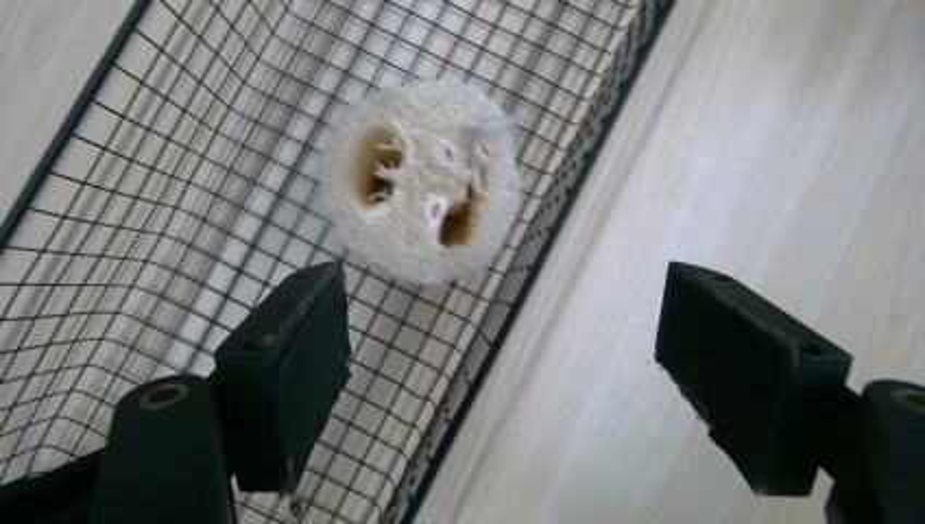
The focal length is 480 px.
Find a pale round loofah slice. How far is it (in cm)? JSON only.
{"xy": [422, 182], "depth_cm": 14.0}
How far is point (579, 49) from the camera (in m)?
0.226
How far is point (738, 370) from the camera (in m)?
0.076
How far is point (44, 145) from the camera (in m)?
0.216
